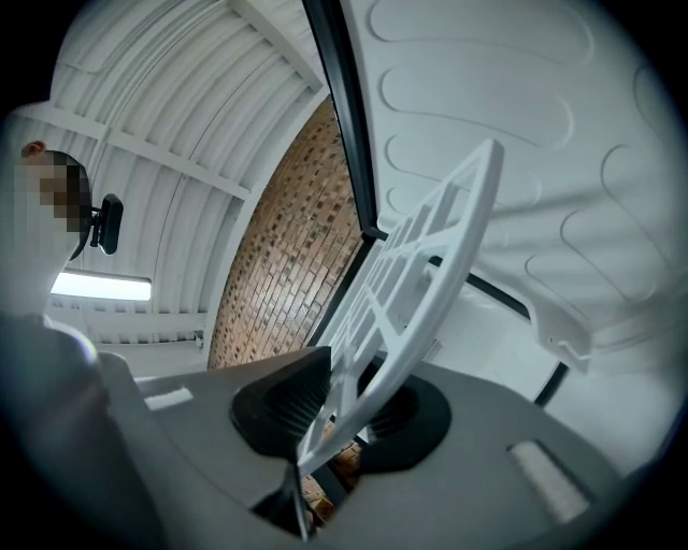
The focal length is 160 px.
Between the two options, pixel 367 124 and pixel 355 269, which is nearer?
pixel 367 124

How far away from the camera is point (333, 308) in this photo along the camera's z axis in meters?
0.319

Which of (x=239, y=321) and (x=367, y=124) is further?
(x=239, y=321)

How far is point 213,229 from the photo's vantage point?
1329 millimetres

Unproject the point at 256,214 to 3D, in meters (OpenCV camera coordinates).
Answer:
(-0.704, -0.449, 1.158)

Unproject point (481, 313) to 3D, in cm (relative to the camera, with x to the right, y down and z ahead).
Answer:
(35.1, 11.0, 33.8)

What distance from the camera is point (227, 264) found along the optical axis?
50.55 inches

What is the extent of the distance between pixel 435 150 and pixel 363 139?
7.1 cm

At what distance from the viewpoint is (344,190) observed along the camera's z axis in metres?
0.800

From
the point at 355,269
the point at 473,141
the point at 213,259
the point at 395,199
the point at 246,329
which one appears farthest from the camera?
the point at 213,259

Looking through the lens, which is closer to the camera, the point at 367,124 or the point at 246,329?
the point at 367,124

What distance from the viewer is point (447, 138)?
90mm

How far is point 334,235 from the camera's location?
789mm

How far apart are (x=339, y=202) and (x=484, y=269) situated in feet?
2.511

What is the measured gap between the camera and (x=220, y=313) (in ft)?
4.152

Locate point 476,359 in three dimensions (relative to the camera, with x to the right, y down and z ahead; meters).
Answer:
(0.348, 0.235, 0.325)

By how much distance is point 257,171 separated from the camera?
1386mm

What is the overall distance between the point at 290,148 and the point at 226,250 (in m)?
1.086

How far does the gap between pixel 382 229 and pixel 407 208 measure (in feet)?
0.157

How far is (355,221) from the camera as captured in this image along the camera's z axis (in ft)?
2.450

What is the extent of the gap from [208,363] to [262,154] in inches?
93.97

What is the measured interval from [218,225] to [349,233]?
1.453 metres

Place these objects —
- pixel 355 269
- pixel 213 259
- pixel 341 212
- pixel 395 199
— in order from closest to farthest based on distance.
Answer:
pixel 395 199 → pixel 355 269 → pixel 341 212 → pixel 213 259
